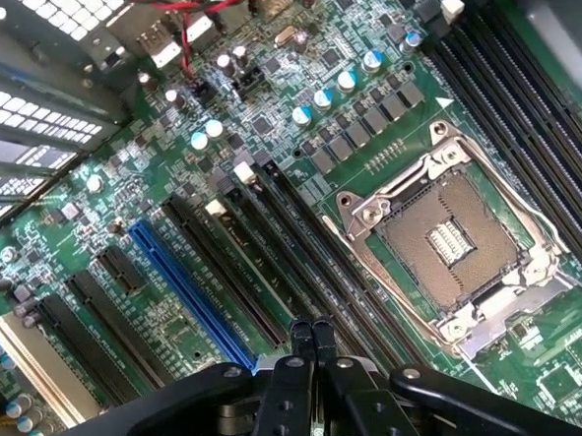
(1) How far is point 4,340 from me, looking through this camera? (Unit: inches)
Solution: 7.1 inches
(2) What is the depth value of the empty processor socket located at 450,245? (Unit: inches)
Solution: 7.5 inches
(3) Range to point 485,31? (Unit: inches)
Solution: 7.1 inches
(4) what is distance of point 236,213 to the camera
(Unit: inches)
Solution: 7.5 inches
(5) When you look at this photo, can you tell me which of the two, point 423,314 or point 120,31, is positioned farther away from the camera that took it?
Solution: Point 423,314
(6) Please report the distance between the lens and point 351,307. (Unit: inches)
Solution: 7.4 inches
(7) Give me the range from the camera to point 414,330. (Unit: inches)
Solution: 7.5 inches
